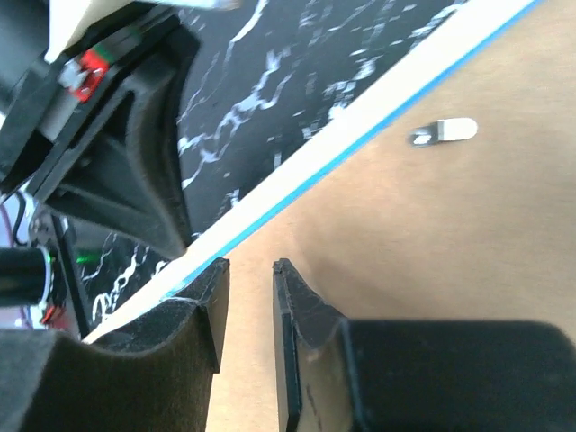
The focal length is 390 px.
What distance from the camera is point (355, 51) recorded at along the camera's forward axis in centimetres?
18.6

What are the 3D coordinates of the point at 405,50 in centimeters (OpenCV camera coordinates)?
(5.0, -7.1, 17.0)

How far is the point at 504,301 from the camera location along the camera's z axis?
0.419ft

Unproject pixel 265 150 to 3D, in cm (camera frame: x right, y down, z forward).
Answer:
(-1.3, -3.7, 21.9)

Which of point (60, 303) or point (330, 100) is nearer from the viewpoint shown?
point (330, 100)

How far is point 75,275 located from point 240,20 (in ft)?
0.969

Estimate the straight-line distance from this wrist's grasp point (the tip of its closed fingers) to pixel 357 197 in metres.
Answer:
0.055

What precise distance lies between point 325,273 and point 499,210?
0.073 meters

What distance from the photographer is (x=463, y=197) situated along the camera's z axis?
139 mm

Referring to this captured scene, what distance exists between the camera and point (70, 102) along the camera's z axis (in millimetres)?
138

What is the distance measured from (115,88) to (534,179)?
142 millimetres

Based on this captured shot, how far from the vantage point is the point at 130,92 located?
0.136 metres

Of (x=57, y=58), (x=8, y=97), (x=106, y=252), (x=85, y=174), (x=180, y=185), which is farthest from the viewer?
(x=106, y=252)

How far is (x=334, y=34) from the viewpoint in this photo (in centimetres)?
19.5

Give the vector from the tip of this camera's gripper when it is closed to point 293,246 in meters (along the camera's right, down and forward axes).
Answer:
(0.018, -0.005, 0.038)

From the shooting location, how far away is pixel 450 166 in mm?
143

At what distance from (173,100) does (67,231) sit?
0.297 meters

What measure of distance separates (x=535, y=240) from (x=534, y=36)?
66 mm

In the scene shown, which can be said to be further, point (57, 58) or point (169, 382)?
point (57, 58)

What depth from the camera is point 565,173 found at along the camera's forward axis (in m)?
0.121

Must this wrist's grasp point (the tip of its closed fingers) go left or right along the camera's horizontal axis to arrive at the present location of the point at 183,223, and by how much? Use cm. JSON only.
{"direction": "left", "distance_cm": 4.3}

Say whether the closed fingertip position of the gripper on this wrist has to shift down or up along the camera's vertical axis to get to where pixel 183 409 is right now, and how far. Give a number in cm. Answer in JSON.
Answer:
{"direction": "down", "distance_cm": 2.0}

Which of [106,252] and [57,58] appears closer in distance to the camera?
[57,58]

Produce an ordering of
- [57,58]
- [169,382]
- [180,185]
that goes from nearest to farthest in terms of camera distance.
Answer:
[169,382] < [57,58] < [180,185]

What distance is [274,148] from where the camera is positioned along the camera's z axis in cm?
21.5

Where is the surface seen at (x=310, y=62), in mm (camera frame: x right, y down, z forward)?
(12, -79, 203)

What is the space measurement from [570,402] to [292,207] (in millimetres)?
161
